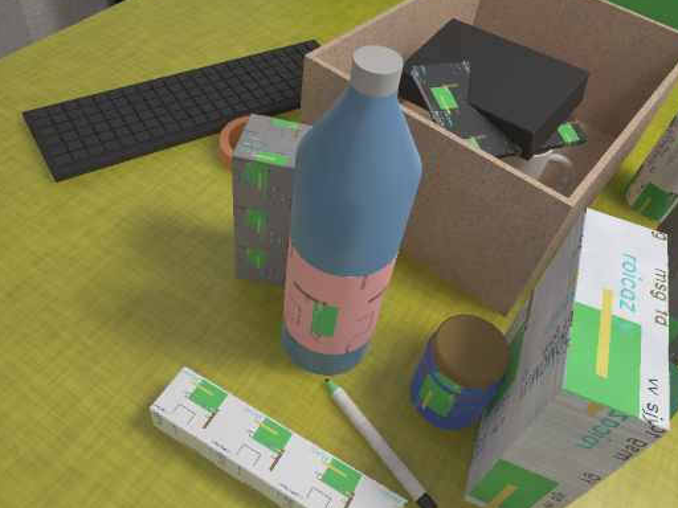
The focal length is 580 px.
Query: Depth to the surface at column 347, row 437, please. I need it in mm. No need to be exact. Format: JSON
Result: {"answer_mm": 514}
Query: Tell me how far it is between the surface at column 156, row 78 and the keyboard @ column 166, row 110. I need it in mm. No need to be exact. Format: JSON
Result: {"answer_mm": 76}
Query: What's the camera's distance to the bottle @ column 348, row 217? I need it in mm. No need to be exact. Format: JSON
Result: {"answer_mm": 380}
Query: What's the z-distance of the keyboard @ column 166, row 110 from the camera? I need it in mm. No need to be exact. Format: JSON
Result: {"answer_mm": 741}
